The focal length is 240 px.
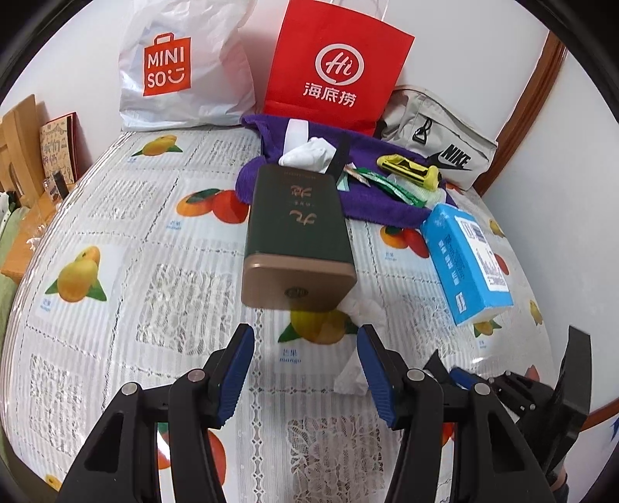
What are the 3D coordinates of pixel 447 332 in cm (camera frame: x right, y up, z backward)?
(16.4, -7.4, -23.4)

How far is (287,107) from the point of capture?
14.54 inches

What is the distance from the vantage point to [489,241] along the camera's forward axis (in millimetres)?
398

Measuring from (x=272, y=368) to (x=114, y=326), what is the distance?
5.42 inches

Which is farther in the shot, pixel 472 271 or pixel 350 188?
pixel 350 188

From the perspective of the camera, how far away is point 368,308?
0.659 ft

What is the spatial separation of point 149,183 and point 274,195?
0.19 meters

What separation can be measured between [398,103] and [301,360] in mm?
521

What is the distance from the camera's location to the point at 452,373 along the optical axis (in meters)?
0.20

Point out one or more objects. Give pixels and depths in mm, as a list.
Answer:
- red paper bag [337, 66]: 298 mm
- crumpled white tissue [352, 379]: 169 mm
- blue tissue pack [464, 263]: 234 mm
- grey pouch [437, 143]: 407 mm
- purple towel [371, 201]: 268 mm
- bronze cap [298, 281]: 164 mm

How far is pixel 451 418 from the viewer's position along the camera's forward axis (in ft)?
0.20

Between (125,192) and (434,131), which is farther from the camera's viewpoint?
(434,131)

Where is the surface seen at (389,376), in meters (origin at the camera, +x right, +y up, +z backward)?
(0.030, -0.039, -0.076)

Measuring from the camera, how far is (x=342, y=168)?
292 mm

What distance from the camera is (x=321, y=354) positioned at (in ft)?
0.61

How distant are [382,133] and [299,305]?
1.534 feet

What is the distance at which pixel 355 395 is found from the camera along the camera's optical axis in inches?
6.81

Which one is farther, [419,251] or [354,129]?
[354,129]
